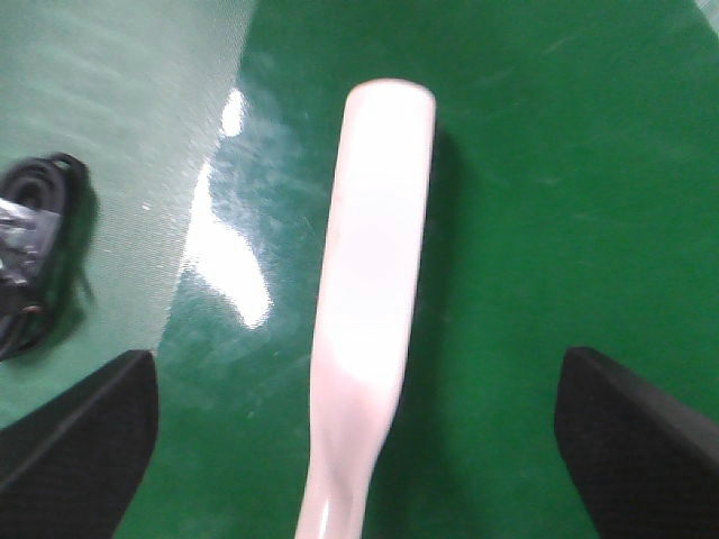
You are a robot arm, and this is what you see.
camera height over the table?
The camera is 276 mm above the table.
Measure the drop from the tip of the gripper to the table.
To bring its tips level with the table, the hand must descend 153 mm.
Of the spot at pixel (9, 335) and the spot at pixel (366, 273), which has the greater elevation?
Of the spot at pixel (9, 335) and the spot at pixel (366, 273), the spot at pixel (366, 273) is higher.
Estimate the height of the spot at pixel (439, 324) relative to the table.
The spot at pixel (439, 324) is 0 mm above the table.
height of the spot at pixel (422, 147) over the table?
The spot at pixel (422, 147) is 54 mm above the table.
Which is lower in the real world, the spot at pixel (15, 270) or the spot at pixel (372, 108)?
The one that's lower is the spot at pixel (15, 270).
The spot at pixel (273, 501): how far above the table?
Relative to the table, the height of the spot at pixel (273, 501) is 0 mm.
